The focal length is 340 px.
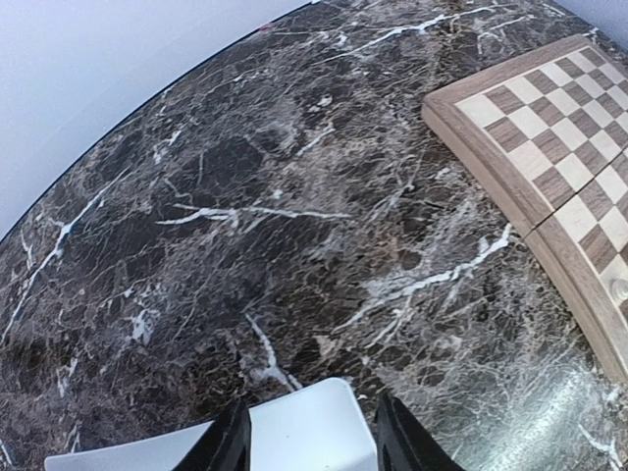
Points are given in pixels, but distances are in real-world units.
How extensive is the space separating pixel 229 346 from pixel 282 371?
4.4 centimetres

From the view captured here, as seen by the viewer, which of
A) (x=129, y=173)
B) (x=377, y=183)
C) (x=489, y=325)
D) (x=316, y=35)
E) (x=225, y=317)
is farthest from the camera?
(x=316, y=35)

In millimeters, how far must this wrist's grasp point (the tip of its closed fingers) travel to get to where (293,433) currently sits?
133

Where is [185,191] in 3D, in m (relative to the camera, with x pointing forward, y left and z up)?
(0.293, 0.109, 0.041)

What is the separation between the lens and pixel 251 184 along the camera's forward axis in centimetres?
28.3

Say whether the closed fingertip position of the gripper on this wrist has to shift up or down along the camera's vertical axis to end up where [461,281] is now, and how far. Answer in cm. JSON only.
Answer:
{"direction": "up", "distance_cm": 2.2}

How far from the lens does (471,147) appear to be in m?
0.23

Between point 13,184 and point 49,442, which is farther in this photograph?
point 13,184

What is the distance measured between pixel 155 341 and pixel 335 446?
158 mm

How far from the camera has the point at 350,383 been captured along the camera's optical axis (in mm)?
210

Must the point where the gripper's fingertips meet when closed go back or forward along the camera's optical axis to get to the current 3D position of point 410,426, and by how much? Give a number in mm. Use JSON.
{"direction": "back", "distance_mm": 21}

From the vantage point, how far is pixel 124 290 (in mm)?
265

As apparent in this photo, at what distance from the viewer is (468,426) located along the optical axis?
183 mm

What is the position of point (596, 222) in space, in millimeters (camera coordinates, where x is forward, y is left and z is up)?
(192, -223, 11)

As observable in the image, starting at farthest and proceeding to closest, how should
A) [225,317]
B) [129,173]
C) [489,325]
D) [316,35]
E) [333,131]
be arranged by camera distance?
[316,35] → [129,173] → [333,131] → [225,317] → [489,325]

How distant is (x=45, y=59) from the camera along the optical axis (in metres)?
0.26

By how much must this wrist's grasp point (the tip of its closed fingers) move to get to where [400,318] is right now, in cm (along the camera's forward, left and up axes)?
(12.9, -6.3, -0.2)

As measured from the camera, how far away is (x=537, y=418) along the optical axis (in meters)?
0.17

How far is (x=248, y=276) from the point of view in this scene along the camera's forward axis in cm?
25.2

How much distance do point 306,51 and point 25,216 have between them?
415 millimetres

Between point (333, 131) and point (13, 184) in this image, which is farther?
point (13, 184)

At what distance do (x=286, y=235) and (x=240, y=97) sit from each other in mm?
170

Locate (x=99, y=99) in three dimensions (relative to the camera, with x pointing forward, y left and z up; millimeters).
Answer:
(339, 255, 170)

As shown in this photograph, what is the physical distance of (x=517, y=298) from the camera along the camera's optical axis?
0.21 metres

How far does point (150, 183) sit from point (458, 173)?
0.28 metres

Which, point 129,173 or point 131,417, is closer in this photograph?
point 131,417

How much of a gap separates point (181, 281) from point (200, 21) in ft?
1.05
